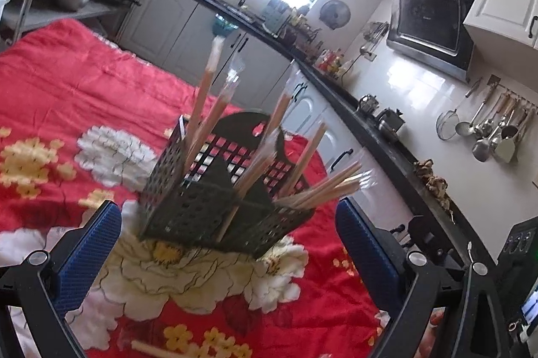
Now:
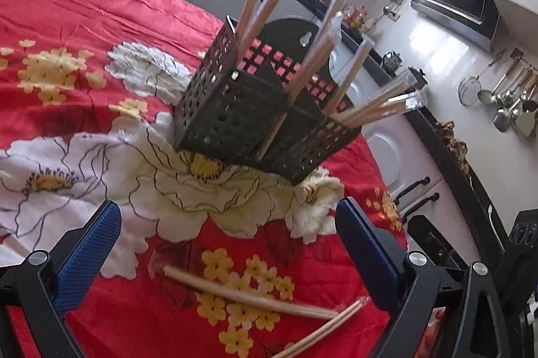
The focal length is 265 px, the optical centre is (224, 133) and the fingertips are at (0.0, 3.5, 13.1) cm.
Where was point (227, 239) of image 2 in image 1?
[187, 316]
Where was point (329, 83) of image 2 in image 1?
[286, 163]
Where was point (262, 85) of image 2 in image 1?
[211, 187]
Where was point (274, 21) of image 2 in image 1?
[227, 115]
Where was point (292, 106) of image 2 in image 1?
[243, 201]
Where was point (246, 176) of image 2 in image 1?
[205, 258]
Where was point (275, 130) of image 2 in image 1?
[230, 219]
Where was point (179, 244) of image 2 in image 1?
[143, 322]
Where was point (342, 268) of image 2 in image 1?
[305, 330]
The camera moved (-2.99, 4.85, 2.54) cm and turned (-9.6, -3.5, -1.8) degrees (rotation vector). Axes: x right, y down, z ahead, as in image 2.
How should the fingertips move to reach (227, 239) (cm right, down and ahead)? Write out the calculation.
Same point in image 1: (187, 316)
Lens distortion: too large to triangulate
Estimated depth ≈ 21.3 cm
Right of the camera ≈ 0.3 cm
Down from the camera ≈ 9.1 cm
Offset = (right, down, depth) − fingertips = (0.3, 9.1, 21.3) − (0.0, 3.5, 13.1) = (0.3, 5.6, 8.2) cm
Would the fingertips close on that exact spot? no
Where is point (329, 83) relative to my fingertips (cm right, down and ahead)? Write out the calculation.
Same point in image 1: (286, 163)
Lens distortion: too large to triangulate
Estimated depth ≈ 30.5 cm
Right of the camera ≈ 13.0 cm
Down from the camera ≈ -6.2 cm
Offset = (right, down, depth) − fingertips = (13.0, -6.2, 30.5) − (0.0, 3.5, 13.1) = (13.0, -9.7, 17.4) cm
Would the fingertips close on that exact spot? no
